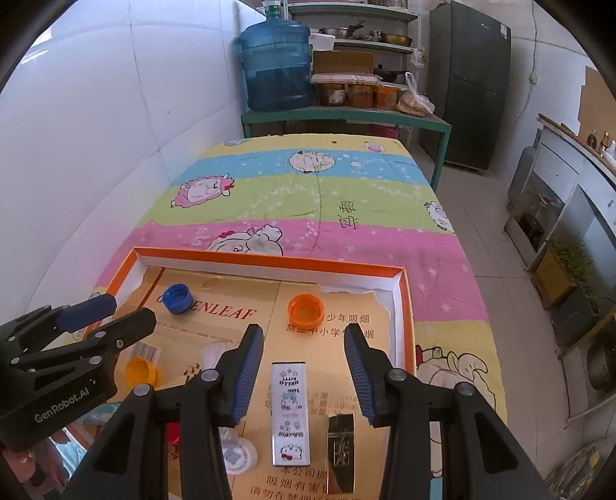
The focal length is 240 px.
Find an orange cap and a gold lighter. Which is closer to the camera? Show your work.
Orange cap: at (304, 309), depth ≈ 20.5 cm
Gold lighter: at (341, 426), depth ≈ 12.8 cm
Depths: 12.8 < 20.5
Closer: gold lighter
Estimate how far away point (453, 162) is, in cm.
155.3
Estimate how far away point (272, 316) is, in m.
0.206
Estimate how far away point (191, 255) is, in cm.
22.7
